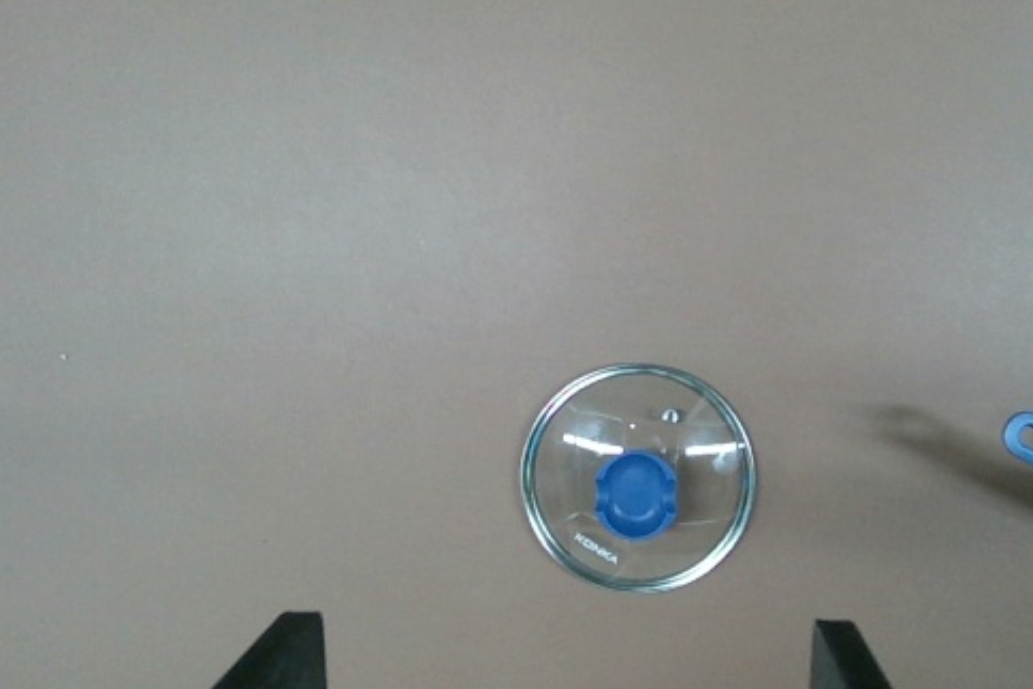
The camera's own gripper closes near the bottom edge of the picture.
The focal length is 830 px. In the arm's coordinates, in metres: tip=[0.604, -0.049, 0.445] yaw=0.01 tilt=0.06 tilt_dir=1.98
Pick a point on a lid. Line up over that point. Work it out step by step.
Lid: at (637, 468)
Where the gripper would land: (624, 421)
Offset right in the picture ≈ 0.009 m
Offset up in the picture ≈ -0.027 m
Picture right, in the arm's axes = (cos(yaw), sin(yaw)) = (cos(0.01), sin(0.01)) = (1.000, 0.010)
Picture up, in the arm's axes = (-sin(yaw), cos(yaw)) = (-0.010, 1.000)
Move = offset right × picture right + offset up × picture up = 0.009 × (1.000, 0.010) + (-0.027) × (-0.010, 1.000) = (0.009, -0.027) m
New position = tip + move = (0.604, -0.049) + (0.009, -0.027) = (0.613, -0.076) m
Length of the move = √(0.009² + (-0.027)²) = 0.028 m
Lined up before the move (within 0.02 m)? 0.028 ≥ 0.02, so no
